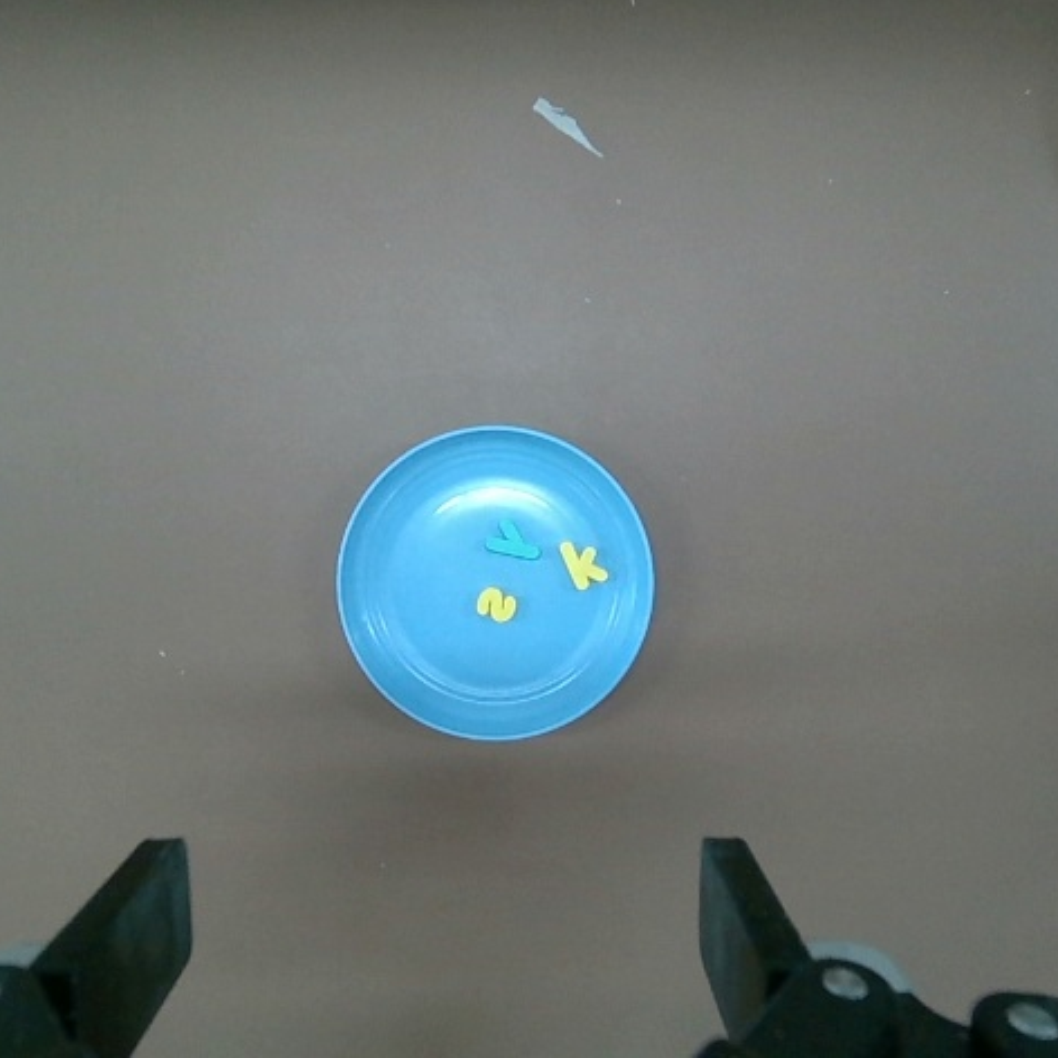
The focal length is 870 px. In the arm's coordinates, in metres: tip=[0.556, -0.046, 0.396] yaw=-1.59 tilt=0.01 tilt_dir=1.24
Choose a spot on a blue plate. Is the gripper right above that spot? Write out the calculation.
Blue plate: pixel (492, 565)
Spot straight below the gripper: (495, 575)
Gap right in the picture ≈ -0.002 m
Gap up in the picture ≈ 0.006 m
Picture right, in the arm's axes = (cos(yaw), sin(yaw)) = (cos(-1.59), sin(-1.59)) = (-0.019, -1.000)
Picture up, in the arm's axes = (-sin(yaw), cos(yaw)) = (1.000, -0.019)
Move = gap right * picture right + gap up * picture up = -0.002 * (-0.019, -1.000) + 0.006 * (1.000, -0.019) = (0.006, 0.002) m
New position = tip + move = (0.556, -0.046) + (0.006, 0.002) = (0.562, -0.044) m
Distance to move = sqrt(0.006^2 + 0.002^2) = 0.006 m
Lined up (within 0.02 m)? 0.006 < 0.02, so yes
